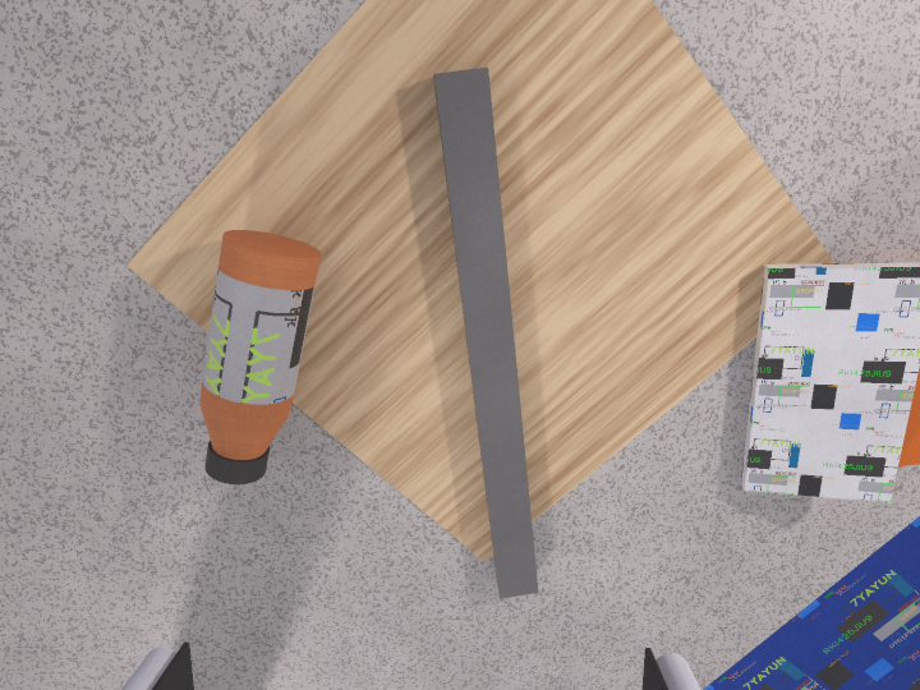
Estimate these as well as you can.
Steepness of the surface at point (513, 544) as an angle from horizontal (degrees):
0 degrees
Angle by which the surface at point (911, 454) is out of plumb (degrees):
90 degrees
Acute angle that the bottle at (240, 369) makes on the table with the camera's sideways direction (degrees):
75 degrees
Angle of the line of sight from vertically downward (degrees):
20 degrees
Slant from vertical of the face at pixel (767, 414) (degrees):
71 degrees
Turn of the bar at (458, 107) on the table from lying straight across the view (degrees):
83 degrees
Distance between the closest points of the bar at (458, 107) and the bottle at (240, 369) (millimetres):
64 mm
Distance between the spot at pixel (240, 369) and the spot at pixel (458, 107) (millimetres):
154 mm
